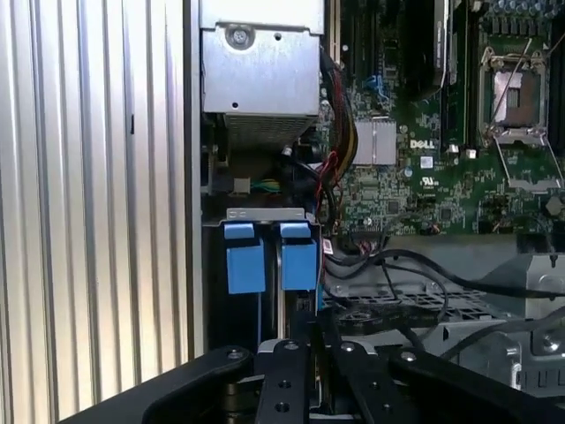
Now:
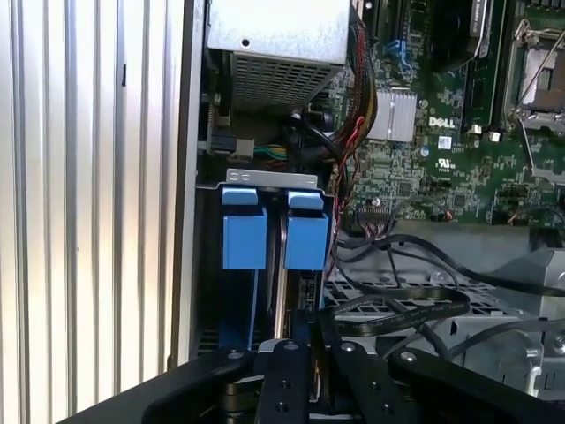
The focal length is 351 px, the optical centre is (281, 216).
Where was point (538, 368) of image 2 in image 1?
[518, 365]
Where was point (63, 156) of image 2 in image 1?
[81, 201]
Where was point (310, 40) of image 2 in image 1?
[288, 98]
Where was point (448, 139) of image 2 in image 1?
[430, 158]
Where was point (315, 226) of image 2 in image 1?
[306, 251]
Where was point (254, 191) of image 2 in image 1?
[251, 225]
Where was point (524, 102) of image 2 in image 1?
[497, 119]
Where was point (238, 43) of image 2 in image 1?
[229, 106]
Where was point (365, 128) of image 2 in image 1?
[348, 158]
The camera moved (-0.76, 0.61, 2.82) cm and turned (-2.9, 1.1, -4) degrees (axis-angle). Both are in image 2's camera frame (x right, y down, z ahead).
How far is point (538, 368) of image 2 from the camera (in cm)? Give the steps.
In image 1: (518, 365)
Lens distortion: small
With the camera's turn undone = (518, 365) rotated by (2.9, -1.1, 4) degrees = (494, 358)
Parallax in x = 494 − 538 = -44 px
Pixels from centre = 494 − 281 = 213 px
Depth = (focal length × move right − pixels from centre × move ahead) ÷ parallax = (351 × (-0.76) − 213 × 2.82) ÷ (-44) = (-266.76 − 600.66) ÷ (-44) = -867.42 ÷ (-44) = 19.7 cm
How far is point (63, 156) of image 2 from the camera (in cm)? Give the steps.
In image 1: (81, 201)
Lens distortion: small
With the camera's turn undone = (81, 201) rotated by (2.9, -1.1, 4) degrees = (73, 168)
Parallax in y = 168 − 156 = 12 px
Pixels from centre = 168 − 216 = -48 px
Depth = (focal length × move down − pixels from centre × move ahead) ÷ parallax = (351 × 0.61 − (-48) × 2.82) ÷ 12 = (214.11 − (-135.36)) ÷ 12 = 349.47 ÷ 12 = 29.1 cm
